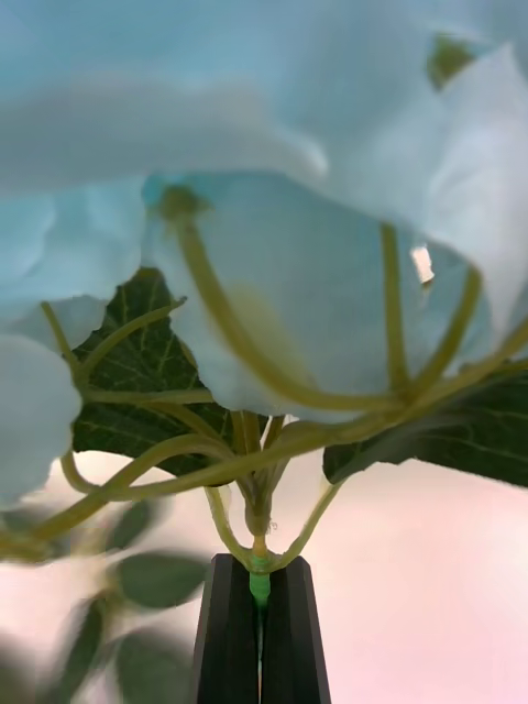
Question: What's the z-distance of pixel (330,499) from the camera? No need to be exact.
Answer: Around 0.21m.

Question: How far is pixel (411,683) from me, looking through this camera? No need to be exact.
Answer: Around 0.22m.

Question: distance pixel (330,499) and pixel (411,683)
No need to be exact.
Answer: Around 0.11m.

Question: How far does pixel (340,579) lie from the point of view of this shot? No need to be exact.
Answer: Around 0.21m.

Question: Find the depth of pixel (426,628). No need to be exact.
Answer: Around 0.21m.

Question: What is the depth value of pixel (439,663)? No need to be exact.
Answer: Around 0.21m.

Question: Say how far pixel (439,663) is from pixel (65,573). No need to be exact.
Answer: Around 0.19m.

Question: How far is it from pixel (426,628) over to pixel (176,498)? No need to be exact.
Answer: Around 0.14m.

